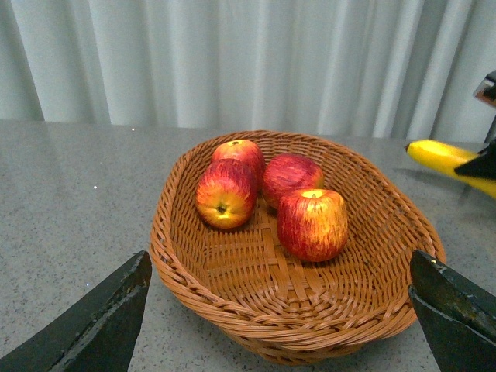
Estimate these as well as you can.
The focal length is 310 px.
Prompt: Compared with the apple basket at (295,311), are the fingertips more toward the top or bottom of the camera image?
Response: top

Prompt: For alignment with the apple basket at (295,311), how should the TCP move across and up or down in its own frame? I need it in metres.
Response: right by 0.030; down by 0.139

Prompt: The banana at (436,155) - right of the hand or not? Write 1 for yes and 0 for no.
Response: 1

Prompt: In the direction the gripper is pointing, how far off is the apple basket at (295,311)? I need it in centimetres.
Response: 8.9

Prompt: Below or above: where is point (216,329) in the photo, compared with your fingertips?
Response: below

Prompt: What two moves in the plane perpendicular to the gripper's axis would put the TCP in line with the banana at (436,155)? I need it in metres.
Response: right by 0.249; down by 0.098

